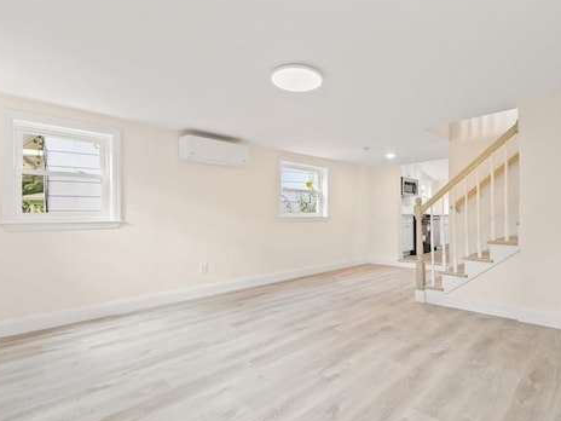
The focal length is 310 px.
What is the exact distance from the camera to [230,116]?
11.4ft

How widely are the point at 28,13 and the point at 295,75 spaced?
1.52 metres

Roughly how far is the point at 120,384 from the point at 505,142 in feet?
12.6

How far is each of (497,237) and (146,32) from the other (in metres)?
3.76

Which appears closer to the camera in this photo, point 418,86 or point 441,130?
point 418,86

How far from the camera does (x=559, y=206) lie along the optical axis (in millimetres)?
2481

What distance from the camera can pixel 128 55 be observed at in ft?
7.30

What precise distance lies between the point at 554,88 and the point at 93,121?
14.3ft

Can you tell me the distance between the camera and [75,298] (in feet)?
10.8

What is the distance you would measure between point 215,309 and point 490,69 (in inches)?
134

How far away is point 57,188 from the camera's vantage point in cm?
335

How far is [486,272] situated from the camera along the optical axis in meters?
2.97

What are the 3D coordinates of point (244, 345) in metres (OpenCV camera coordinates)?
(-0.27, 1.08, 2.49)

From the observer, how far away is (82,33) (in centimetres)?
200

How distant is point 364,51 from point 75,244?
10.5 feet

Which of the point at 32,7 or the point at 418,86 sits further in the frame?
the point at 418,86

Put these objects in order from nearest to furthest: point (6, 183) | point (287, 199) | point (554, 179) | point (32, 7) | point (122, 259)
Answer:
point (32, 7)
point (554, 179)
point (6, 183)
point (122, 259)
point (287, 199)

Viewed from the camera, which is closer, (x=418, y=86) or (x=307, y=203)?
(x=418, y=86)

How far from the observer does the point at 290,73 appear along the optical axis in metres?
2.29

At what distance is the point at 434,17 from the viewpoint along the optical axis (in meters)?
1.64

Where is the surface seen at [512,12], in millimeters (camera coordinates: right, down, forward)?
(1241, -1053, 1556)

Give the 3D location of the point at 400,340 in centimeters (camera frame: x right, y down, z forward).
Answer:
(100, 107, 241)

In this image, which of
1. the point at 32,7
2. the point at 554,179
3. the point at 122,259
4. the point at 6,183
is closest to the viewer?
the point at 32,7
